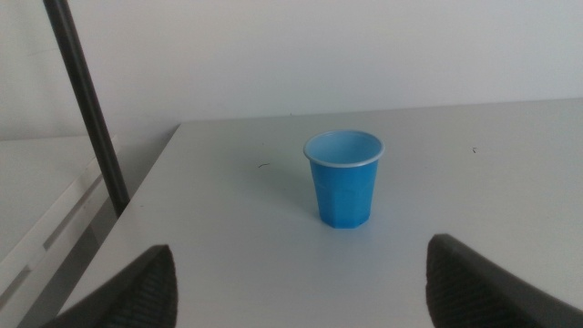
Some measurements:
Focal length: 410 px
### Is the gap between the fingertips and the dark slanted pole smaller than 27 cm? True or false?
False

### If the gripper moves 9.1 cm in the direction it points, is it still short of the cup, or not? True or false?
True

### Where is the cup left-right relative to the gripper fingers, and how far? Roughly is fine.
4 cm to the right

